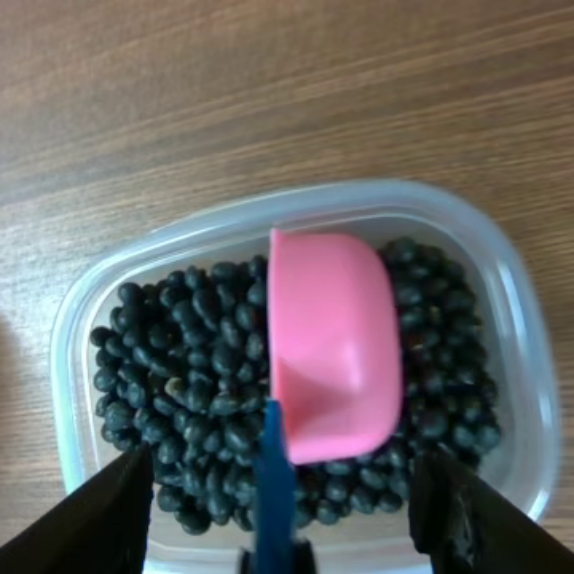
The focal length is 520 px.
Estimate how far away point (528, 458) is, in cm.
14.1
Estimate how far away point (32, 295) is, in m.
0.278
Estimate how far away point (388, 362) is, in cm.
14.1
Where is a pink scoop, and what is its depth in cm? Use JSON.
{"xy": [335, 351], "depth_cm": 13.7}
